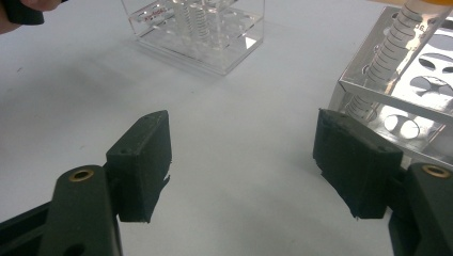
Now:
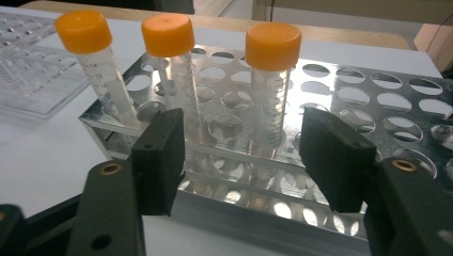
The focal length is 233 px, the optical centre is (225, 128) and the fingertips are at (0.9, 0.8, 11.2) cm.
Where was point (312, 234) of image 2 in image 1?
out of view
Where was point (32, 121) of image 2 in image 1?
[211, 75]
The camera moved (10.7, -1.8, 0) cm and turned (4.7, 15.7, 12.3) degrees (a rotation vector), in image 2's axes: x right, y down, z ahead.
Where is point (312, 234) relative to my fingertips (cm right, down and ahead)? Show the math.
In image 1: out of view, so can't triangulate
Estimated depth ≈ 15.8 cm
Right of the camera = (x - centre x) · depth / focal length = (312 - 225) · 15.8 / 233 = 5.9 cm
Down from the camera = (y - centre y) · depth / focal length = (234 - 128) · 15.8 / 233 = 7.2 cm
From the fingertips = (right, down, depth) - fingertips = (5.9, 7.2, 15.8) - (0.9, 0.8, 11.2) = (5.0, 6.4, 4.6) cm
Is that point where the fingertips would close? no
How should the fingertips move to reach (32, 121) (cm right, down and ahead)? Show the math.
In image 1: (211, 75)
Lens distortion: small
Corrected for the turn = (211, 75) rotated by (-4.7, -15.7, -12.3) degrees = (136, 104)
Disparity in x = 136 - 32 = 104 px
Pixels from centre = 136 - 225 = -89 px
Depth = (focal length · move right - pixels from centre · move ahead) / disparity = (233 · 10.7 - (-89) · 0) / 104 = (2493.1 - 0) / 104 = 2493.1 / 104 = 24.0 cm
Right of the camera ≈ -20.2 cm
Down from the camera ≈ -0.8 cm
From the fingertips = (right, down, depth) - fingertips = (-20.2, -0.8, 24.0) - (0.9, 0.8, 11.2) = (-21.1, -1.6, 12.8) cm
Is that point where the fingertips would close? no
